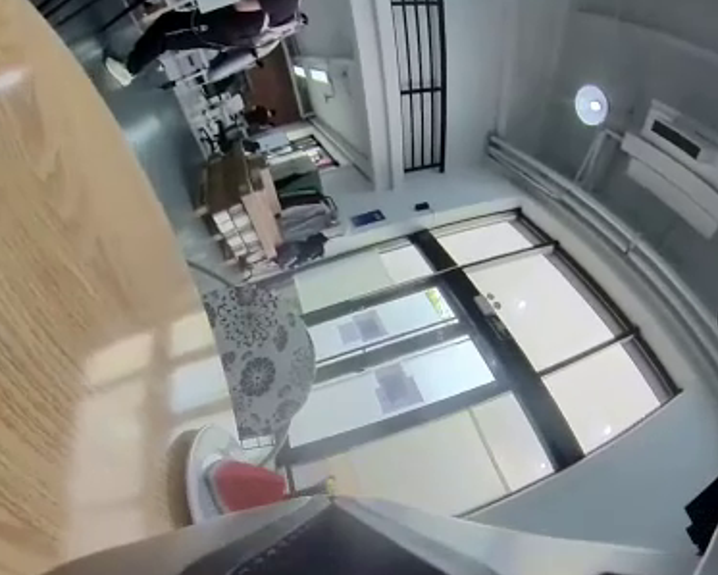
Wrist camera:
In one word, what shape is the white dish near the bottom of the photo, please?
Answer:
Round
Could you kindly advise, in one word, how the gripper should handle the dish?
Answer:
Gently
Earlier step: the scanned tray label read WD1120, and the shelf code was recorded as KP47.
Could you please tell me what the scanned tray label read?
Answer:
It read WD1120.
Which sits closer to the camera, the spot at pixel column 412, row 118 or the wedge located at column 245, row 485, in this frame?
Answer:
wedge located at column 245, row 485
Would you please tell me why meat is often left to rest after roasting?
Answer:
Resting helps the meat keep its juices when it is carved.
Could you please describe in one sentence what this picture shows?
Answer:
It is a sideways view of a room with a wooden tabletop, a red item on a white dish, a grey floral-patterned piece, large glass doors and a person in the background.
